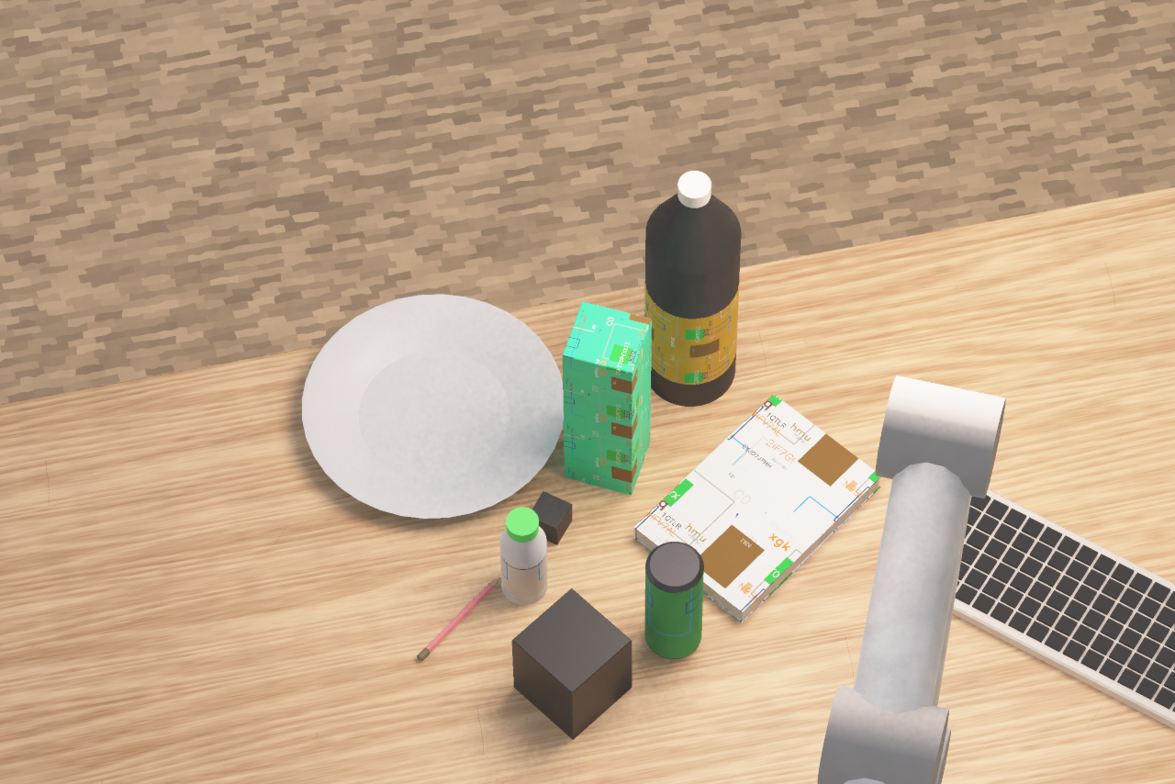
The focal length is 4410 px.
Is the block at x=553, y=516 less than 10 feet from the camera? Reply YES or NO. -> NO.
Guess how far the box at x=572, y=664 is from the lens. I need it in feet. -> 13.0 feet.
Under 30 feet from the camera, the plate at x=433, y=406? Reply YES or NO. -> YES.
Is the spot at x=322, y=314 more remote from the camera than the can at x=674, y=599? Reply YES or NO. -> YES.
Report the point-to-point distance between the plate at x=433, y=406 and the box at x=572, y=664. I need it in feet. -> 1.2 feet.
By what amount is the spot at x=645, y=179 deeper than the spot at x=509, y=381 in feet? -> 3.1 feet.
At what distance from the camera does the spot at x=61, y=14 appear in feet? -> 17.4 feet.
